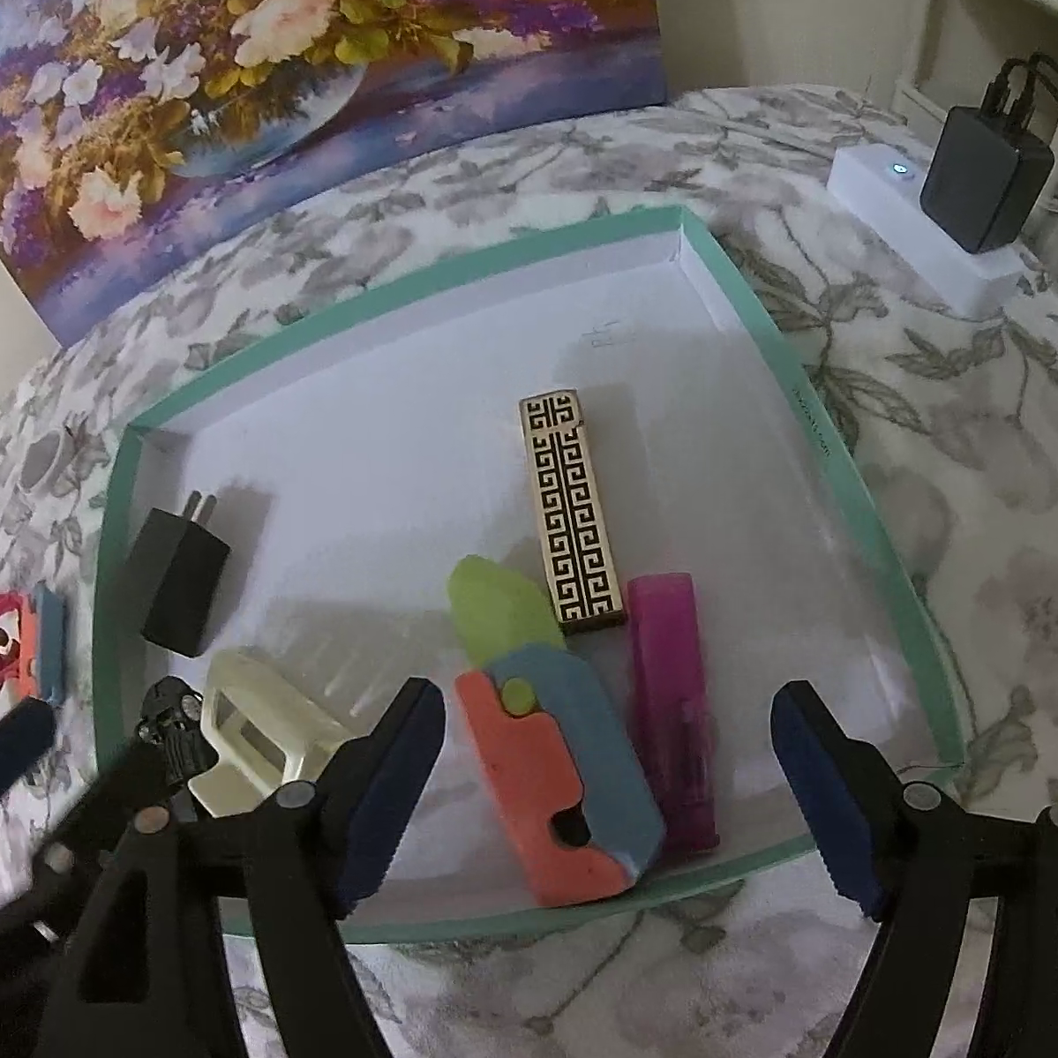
In a horizontally flipped copy of this photo, which side would the black charger at 987,175 be on compared with the patterned bar at 575,549, right or left?
[A] left [B] right
A
Would the black charger at 987,175 be cut away before the middle if you cropped the photo bit by bit from its left side?
[A] yes [B] no
B
To make the white power strip at 874,183 as far from the camera as the black charger at 987,175, which way would the white power strip at 874,183 need to move, away from the camera or toward the camera?
[A] toward the camera [B] away from the camera
A
Suppose one were moved onto the camera's line of sight to the other, both keeping their distances. Which of the black charger at 987,175 or the white power strip at 874,183 would be blocked?
[A] the black charger [B] the white power strip
B
Seen from the camera, in which direction would pushing the patterned bar at 575,549 sideways never bring it nearer to the white power strip at 874,183: right or left?
[A] right [B] left
B
